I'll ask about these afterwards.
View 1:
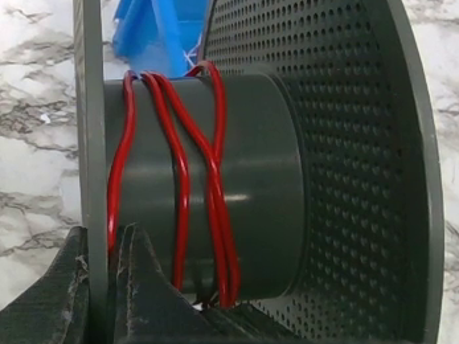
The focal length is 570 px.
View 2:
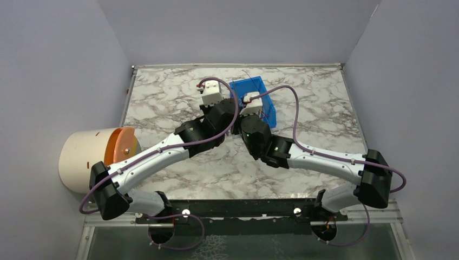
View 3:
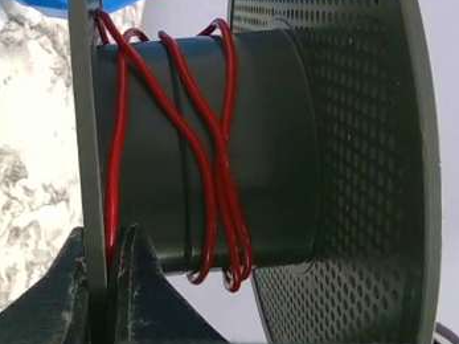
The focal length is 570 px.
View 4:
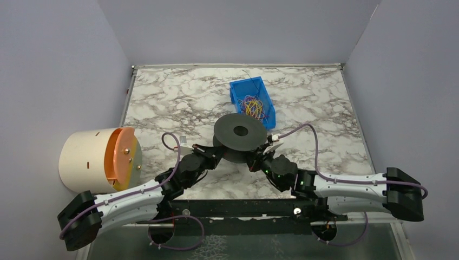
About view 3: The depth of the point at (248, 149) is 6.6in.
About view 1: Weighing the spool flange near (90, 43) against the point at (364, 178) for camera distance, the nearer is the spool flange near (90, 43).
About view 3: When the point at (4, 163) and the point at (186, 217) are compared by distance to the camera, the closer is the point at (186, 217).
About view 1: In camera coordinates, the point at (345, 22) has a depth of 5.8in.
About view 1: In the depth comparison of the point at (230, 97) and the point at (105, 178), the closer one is the point at (105, 178).
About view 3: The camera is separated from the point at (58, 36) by 19.3in.
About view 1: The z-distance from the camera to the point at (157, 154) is 6.4in.
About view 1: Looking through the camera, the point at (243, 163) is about 6.5in away.
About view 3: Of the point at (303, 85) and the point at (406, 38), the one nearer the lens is the point at (406, 38).
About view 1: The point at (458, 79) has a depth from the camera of 23.1in.
